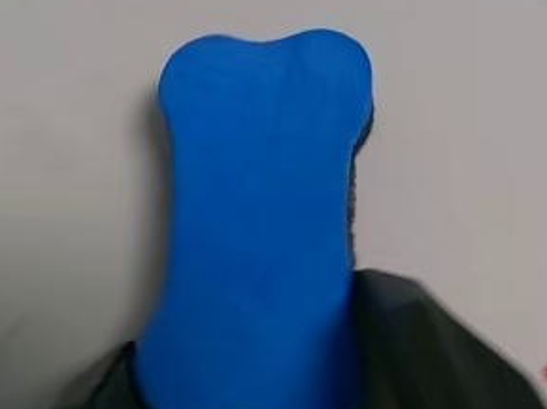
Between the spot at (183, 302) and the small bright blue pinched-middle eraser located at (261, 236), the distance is 18 mm.
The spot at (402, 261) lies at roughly 157 mm from the camera.
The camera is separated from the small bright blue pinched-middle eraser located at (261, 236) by 133 mm.
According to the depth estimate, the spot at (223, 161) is 138 mm from the camera.
